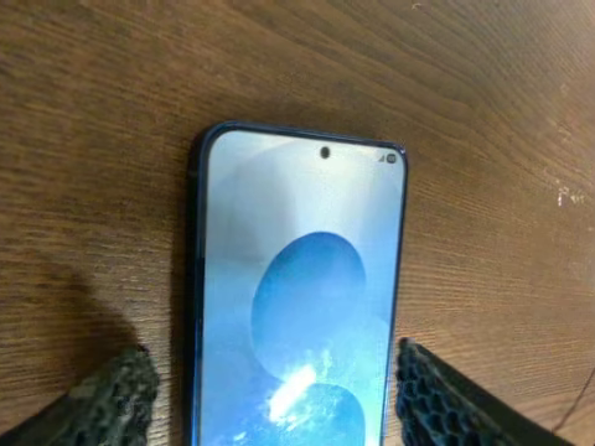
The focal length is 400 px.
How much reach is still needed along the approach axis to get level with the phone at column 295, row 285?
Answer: 2.4 centimeters
